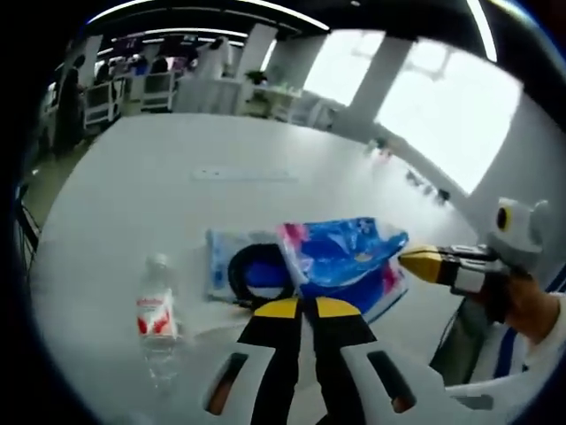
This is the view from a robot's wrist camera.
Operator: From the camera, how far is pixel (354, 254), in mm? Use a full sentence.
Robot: The range from the camera to pixel (354, 254) is 164 millimeters.
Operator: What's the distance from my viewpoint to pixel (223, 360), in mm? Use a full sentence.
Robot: In camera coordinates, pixel (223, 360) has a depth of 48 millimeters.
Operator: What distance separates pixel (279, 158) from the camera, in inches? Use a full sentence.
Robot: In camera coordinates, pixel (279, 158) has a depth of 23.7 inches.
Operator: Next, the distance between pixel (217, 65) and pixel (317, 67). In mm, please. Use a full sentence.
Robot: distance from pixel (217, 65) to pixel (317, 67) is roughly 2459 millimeters
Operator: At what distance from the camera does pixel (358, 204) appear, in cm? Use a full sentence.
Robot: Measured from the camera, pixel (358, 204) is 56.0 centimeters away.
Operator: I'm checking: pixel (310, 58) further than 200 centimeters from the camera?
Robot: yep
